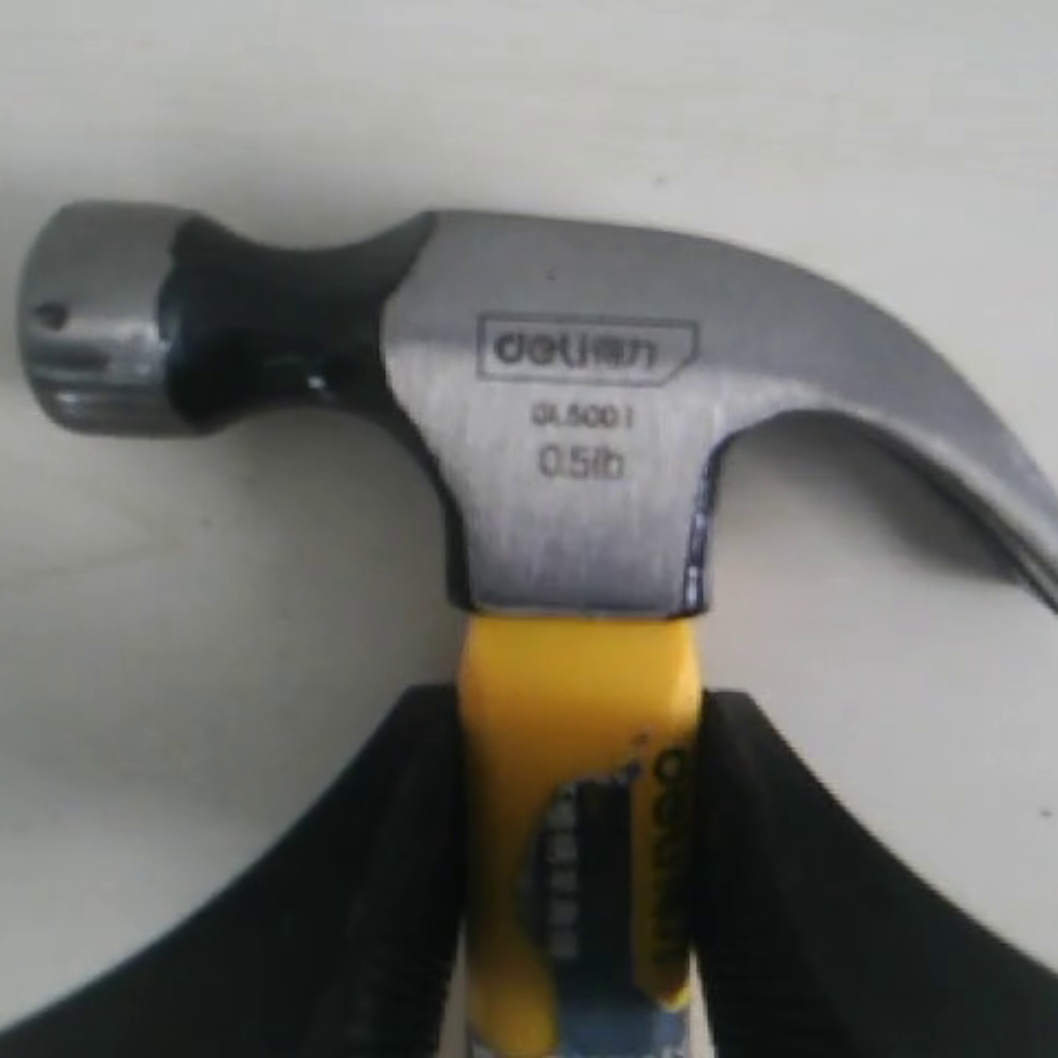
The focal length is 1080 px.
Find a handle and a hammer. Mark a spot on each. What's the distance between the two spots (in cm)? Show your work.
Handle: pixel (580, 710), depth ≈ 9.3 cm
Hammer: pixel (569, 369), depth ≈ 8.6 cm
Difference in the image plane ≈ 2.9 cm
Depth difference = 9.3 - 8.6 = 0.7 cm
Straight-line distance = √(difference in the image plane² + depth difference²) = √(2.9² + 0.7²) = 3.0 cm
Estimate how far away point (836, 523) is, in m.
0.125
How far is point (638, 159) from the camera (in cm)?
12.0
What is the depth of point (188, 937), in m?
0.071
